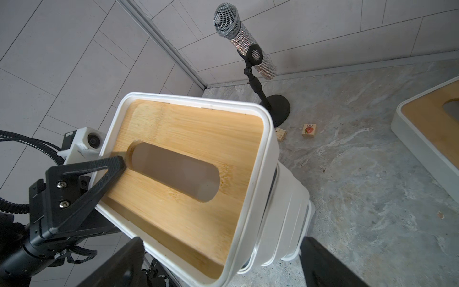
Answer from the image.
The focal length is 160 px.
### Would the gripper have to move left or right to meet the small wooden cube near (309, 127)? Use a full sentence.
Relative to my fingers, the small wooden cube near (309, 127) is on my right.

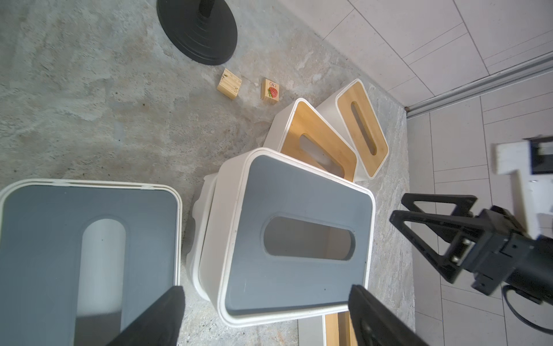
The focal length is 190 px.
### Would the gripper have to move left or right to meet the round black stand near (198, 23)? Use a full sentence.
Relative to my fingers, the round black stand is on my left.

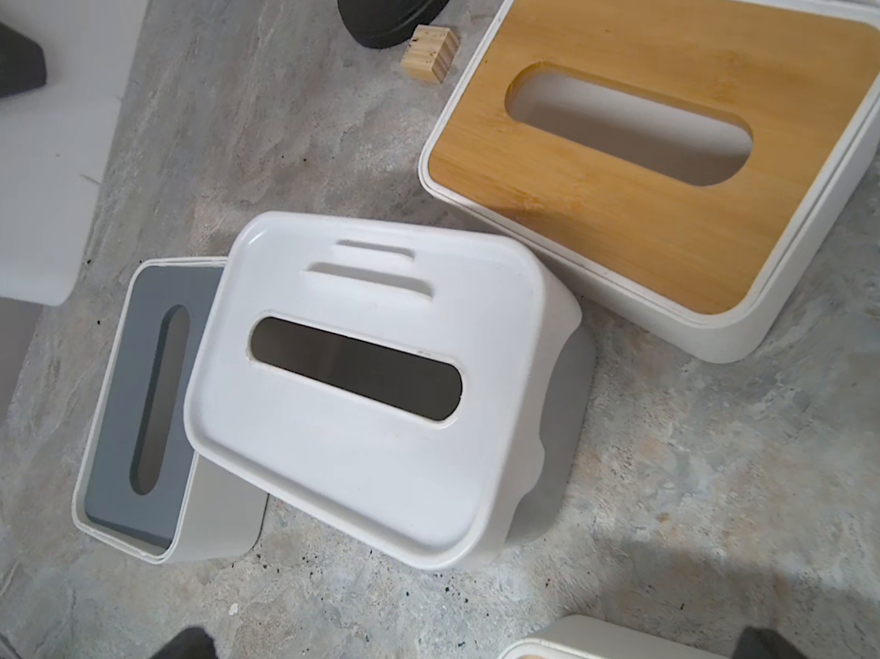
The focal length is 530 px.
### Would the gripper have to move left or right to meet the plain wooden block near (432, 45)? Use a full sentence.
Relative to my fingers, the plain wooden block near (432, 45) is on my left.

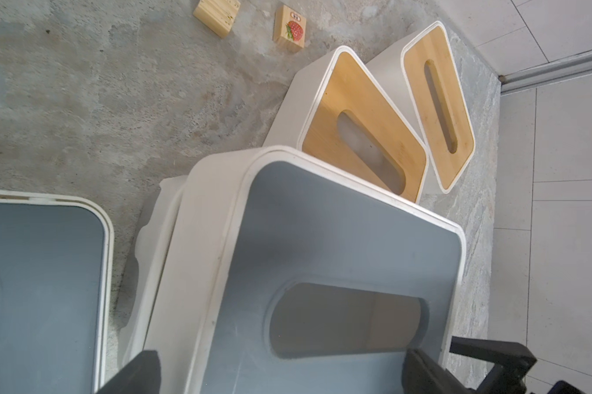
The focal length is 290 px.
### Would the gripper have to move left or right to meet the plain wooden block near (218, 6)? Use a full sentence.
Relative to my fingers, the plain wooden block near (218, 6) is on my left.

